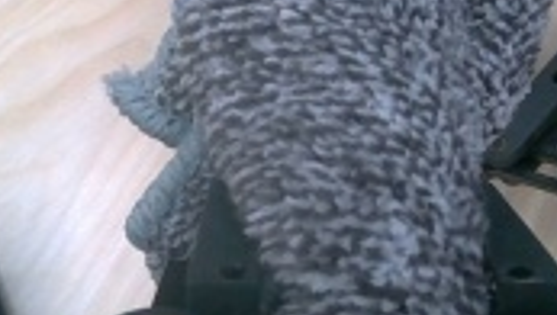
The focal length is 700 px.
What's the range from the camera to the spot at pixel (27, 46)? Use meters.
Roughly 0.222 meters

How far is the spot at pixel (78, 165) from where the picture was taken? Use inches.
Roughly 8.1 inches

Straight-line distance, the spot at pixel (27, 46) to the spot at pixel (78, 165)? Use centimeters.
Roughly 4.5 centimeters

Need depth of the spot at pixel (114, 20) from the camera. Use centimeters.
Roughly 23.6 centimeters

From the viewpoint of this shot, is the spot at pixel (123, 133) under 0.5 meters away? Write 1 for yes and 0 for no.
1

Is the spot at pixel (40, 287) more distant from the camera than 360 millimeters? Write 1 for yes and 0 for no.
0

